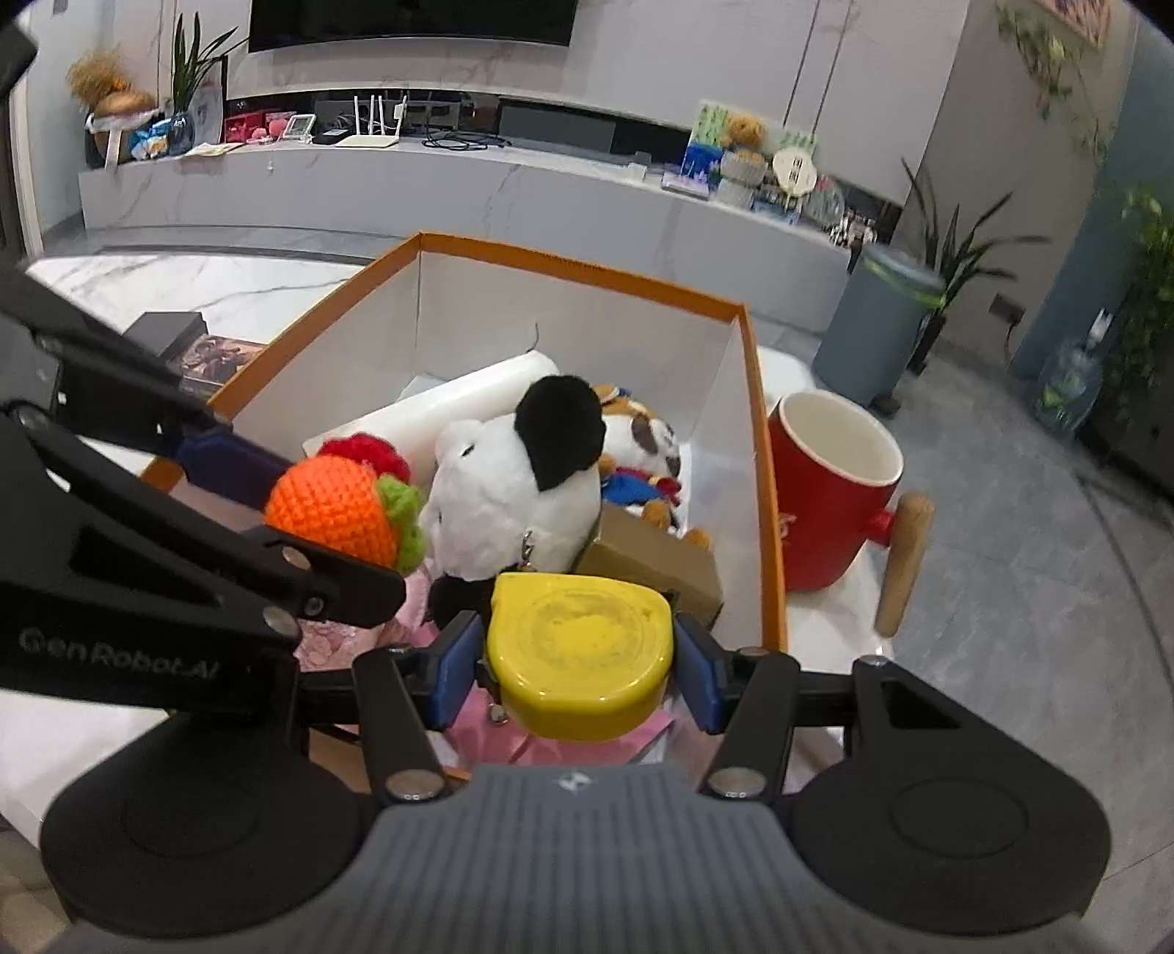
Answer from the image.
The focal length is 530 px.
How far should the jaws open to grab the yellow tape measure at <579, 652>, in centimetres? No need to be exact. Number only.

4

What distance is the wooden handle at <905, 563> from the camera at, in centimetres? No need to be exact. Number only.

24

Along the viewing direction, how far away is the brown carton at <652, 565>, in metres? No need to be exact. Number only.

0.20

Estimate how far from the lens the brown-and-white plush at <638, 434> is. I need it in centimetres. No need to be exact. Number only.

28

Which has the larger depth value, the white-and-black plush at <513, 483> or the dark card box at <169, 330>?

dark card box

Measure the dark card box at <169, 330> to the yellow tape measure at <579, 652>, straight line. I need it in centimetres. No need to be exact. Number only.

43

